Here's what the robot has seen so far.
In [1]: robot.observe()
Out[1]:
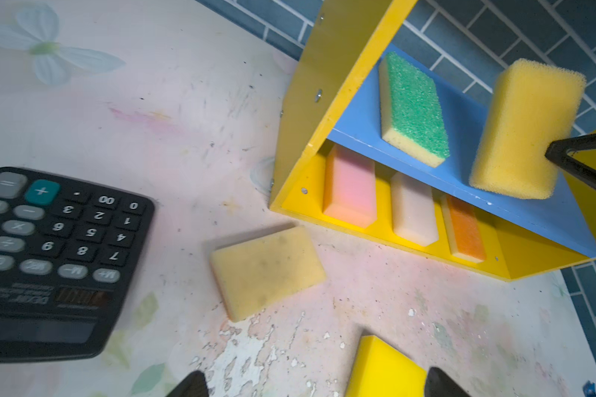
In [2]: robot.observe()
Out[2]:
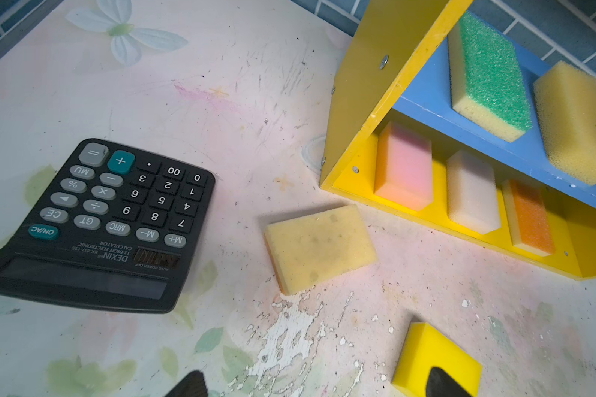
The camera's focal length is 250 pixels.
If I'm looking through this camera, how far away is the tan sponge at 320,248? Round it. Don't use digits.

twenty-seven centimetres

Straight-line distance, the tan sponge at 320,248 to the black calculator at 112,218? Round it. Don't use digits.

nineteen centimetres

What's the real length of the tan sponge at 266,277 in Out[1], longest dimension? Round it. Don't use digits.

twelve centimetres

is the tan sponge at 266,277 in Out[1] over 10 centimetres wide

no

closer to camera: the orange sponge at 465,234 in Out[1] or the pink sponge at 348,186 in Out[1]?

the pink sponge

